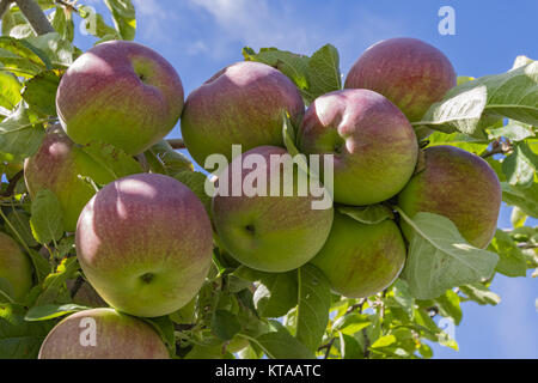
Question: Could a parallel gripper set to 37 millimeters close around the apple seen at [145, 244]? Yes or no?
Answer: No

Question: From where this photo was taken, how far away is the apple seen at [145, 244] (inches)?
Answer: Along the camera's viewing axis, the apple seen at [145, 244] is 17.0 inches out.

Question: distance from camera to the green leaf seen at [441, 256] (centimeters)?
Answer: From where the picture was taken, the green leaf seen at [441, 256] is about 46.3 centimeters away.

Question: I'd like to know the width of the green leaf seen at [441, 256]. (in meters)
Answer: The physical width of the green leaf seen at [441, 256] comes out to 0.044 meters.

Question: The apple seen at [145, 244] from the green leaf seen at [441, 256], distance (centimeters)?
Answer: A string stretched from the apple seen at [145, 244] to the green leaf seen at [441, 256] would measure 16.4 centimeters.

